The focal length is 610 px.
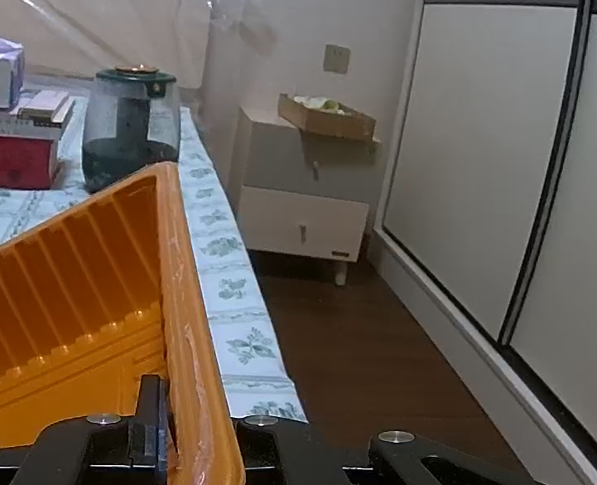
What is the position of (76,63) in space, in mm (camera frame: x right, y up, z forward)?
(-654, 546, 1729)

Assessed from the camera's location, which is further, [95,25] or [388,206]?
[388,206]

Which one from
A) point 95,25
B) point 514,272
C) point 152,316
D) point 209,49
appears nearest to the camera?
point 152,316

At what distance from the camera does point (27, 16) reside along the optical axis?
1.65 meters

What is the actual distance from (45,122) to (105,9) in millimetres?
1205

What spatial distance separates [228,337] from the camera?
1.522 ft

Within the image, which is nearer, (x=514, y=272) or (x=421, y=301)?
(x=514, y=272)

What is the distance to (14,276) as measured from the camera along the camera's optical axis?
0.31 metres

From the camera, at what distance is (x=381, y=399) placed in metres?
1.41

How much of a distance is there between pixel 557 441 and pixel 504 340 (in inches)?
13.52

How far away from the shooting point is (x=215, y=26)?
1850mm

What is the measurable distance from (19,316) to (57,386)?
0.213ft

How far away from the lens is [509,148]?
1.47 m

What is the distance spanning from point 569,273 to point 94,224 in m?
1.15

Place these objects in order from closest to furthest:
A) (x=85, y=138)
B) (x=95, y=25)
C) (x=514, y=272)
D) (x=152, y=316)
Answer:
(x=152, y=316), (x=85, y=138), (x=514, y=272), (x=95, y=25)

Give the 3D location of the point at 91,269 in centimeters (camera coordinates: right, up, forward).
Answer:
(-10.9, -1.4, 31.6)

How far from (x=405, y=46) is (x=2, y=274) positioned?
1937 millimetres

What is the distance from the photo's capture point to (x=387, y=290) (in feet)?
6.52

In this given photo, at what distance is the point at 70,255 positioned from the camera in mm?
314

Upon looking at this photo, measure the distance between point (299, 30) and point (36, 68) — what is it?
2.786ft

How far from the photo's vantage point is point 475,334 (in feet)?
4.88

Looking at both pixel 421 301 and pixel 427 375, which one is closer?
pixel 427 375

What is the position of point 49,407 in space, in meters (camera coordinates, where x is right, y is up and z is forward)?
(-0.111, -0.076, 0.259)
